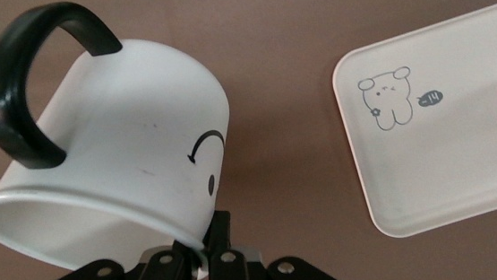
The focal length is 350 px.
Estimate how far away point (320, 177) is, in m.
0.393
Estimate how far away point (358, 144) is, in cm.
38.7
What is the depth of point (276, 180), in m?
0.393
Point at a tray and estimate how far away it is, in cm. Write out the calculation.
Position in the image: (424, 95)
Endpoints: (418, 30), (472, 215)
Span in the image = √((472 − 418)² + (215 − 30)²) = 193 px
Real span ≈ 22.0 cm
Distance = focal length × real span ÷ span in the image = 350 × 22.0 ÷ 193 = 39.9 cm
